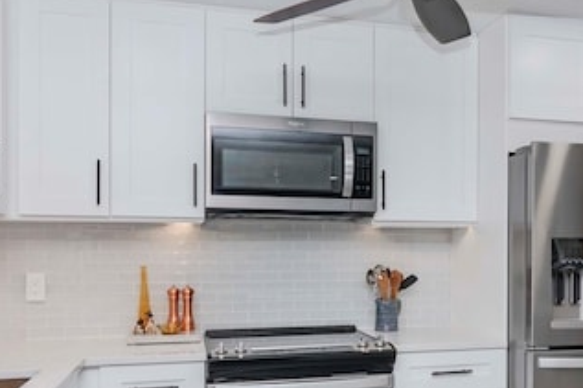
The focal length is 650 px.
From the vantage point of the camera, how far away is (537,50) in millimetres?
2899

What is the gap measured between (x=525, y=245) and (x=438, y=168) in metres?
0.61

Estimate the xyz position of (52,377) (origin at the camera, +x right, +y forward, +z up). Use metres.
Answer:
(-0.75, 2.18, -0.59)

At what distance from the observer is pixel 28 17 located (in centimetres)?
286

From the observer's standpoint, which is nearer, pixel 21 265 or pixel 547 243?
pixel 547 243

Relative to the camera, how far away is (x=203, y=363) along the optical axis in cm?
255

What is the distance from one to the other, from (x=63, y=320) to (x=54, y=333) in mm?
67

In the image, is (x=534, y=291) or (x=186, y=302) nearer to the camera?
(x=534, y=291)

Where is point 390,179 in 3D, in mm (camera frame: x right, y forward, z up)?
(465, 3018, 67)

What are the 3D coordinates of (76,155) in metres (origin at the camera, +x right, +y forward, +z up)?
(-0.86, 2.86, 0.15)

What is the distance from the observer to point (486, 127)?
9.96 ft

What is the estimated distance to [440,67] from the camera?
3.11 metres

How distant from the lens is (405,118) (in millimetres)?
3062

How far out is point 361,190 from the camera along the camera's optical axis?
2.90m

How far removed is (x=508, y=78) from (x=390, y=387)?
1455 millimetres

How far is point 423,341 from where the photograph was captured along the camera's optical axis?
9.22 feet

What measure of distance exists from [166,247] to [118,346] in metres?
0.54

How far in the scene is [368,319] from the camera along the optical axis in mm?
3256

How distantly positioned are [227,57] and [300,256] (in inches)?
38.5

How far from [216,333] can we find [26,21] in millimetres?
1502
